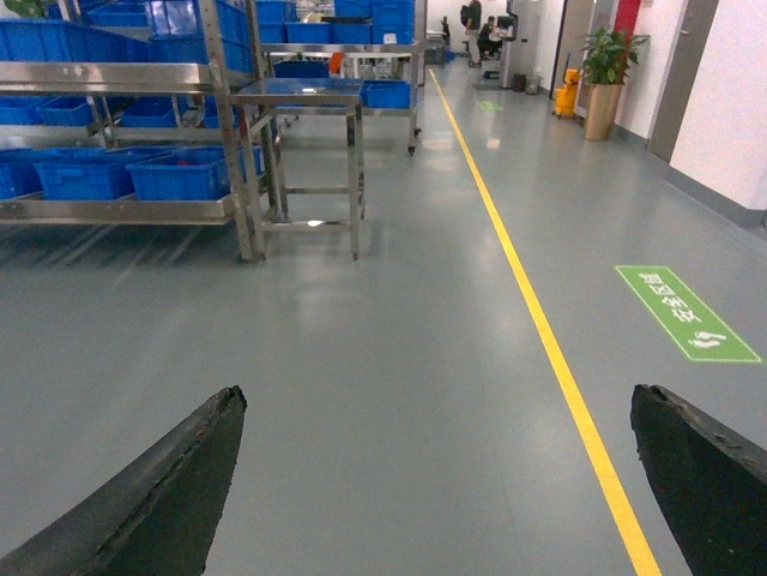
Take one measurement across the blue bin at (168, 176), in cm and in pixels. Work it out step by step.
True size ≈ 38.9 cm
Edge pixels: (133, 180), (226, 172)
Apparent size = √((226 − 133)² + (180 − 172)²) = 93 px
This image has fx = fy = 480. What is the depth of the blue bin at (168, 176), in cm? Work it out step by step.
Distance = focal length × true size / apparent size = 480 × 38.9 / 93 = 200.8 cm
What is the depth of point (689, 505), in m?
0.084
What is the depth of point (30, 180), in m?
2.239
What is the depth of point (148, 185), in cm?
207.3
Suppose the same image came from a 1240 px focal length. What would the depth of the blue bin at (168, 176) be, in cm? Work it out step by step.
Distance = focal length × true size / apparent size = 1240 × 38.9 / 93 = 518.7 cm
